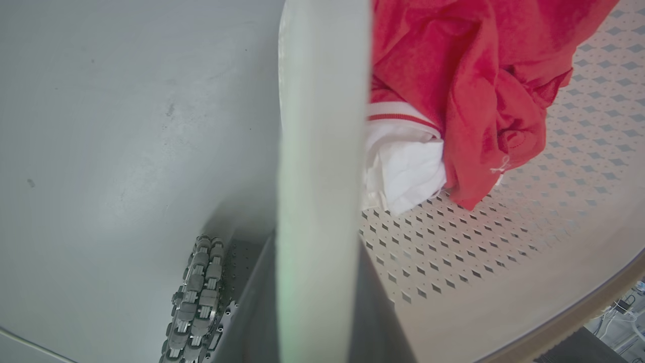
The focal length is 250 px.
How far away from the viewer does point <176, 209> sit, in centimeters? 45.6 cm
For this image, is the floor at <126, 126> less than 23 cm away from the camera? No
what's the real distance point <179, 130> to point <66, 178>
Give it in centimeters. 20.3 cm
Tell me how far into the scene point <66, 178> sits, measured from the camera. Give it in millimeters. 392 mm
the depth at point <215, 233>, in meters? 0.491 m
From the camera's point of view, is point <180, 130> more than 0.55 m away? No
